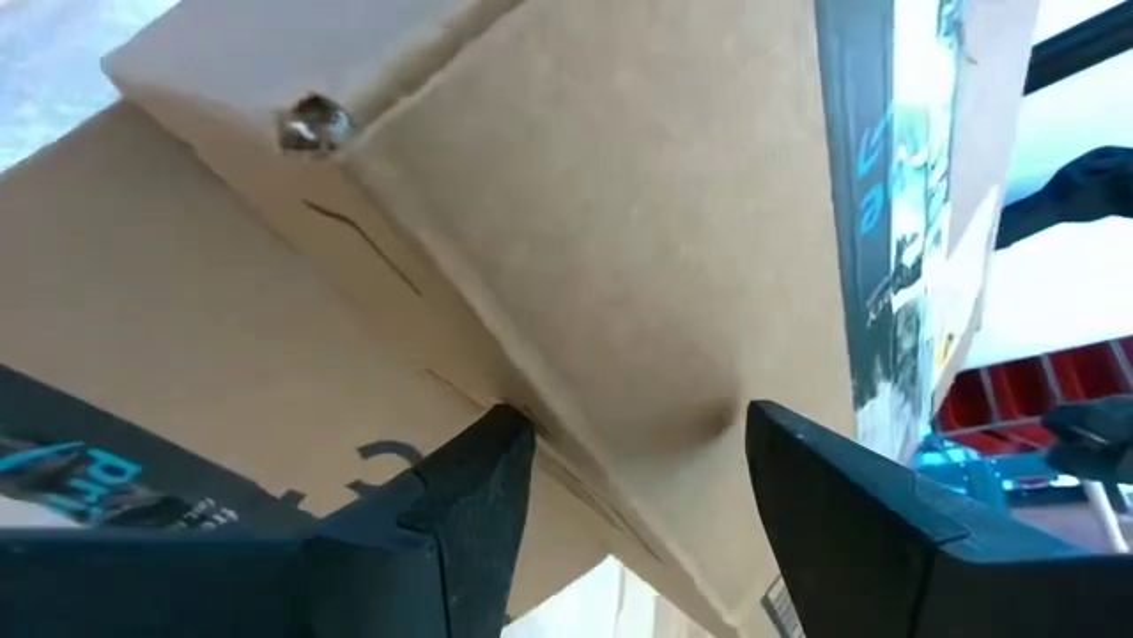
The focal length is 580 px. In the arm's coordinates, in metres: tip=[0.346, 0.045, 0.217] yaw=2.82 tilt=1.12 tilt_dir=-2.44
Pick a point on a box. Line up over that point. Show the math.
Box: pixel (620, 197)
Spot straight below the gripper: (624, 424)
Gap right in the image ≈ -0.033 m
Gap up in the image ≈ 0.017 m
Image right, in the arm's axes = (cos(yaw), sin(yaw)) = (cos(2.82), sin(2.82)) = (-0.949, 0.316)
Image up, in the arm's axes = (-sin(yaw), cos(yaw)) = (-0.316, -0.949)
Move = gap right * image right + gap up * image up = -0.033 * (-0.949, 0.316) + 0.017 * (-0.316, -0.949) = (0.026, -0.027) m
New position = tip + move = (0.346, 0.045) + (0.026, -0.027) = (0.372, 0.018) m
Length of the move = sqrt(0.026^2 + (-0.027)^2) = 0.037 m
Already lined up (within 0.02 m)? 0.037 >= 0.02, so no
